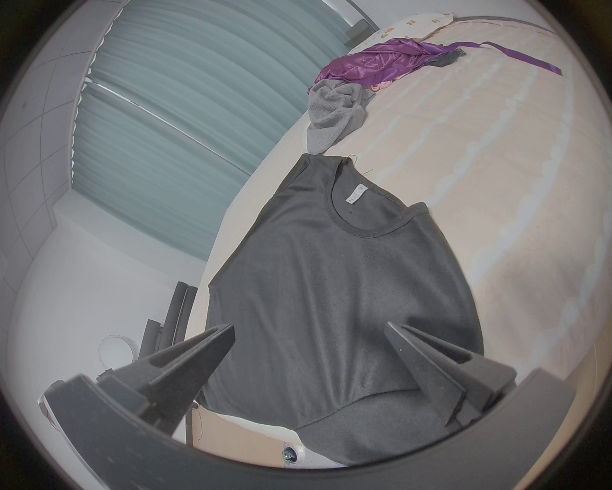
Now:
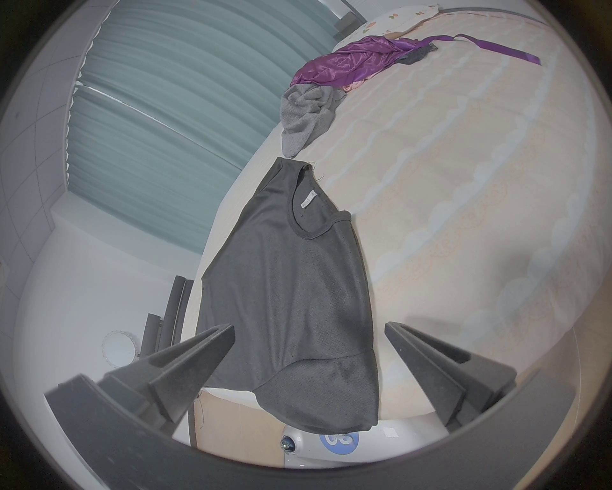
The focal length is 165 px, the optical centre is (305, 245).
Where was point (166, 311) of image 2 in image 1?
[166, 318]
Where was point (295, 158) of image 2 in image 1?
[325, 154]
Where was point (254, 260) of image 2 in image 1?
[283, 266]
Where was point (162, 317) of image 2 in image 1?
[162, 323]
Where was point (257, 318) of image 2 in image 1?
[295, 338]
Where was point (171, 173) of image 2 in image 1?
[178, 176]
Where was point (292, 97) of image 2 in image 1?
[321, 92]
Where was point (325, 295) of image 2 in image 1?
[410, 306]
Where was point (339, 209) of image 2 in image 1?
[407, 202]
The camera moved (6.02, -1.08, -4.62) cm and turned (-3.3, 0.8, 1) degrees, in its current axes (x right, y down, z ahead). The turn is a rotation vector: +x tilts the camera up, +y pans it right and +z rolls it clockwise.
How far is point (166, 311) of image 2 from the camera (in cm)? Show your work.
Match in image 1: (166, 318)
Lens distortion: too large to triangulate
Depth ≈ 166.0 cm
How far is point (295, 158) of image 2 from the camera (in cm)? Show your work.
Match in image 1: (325, 154)
Lens distortion: too large to triangulate
Depth ≈ 38.9 cm
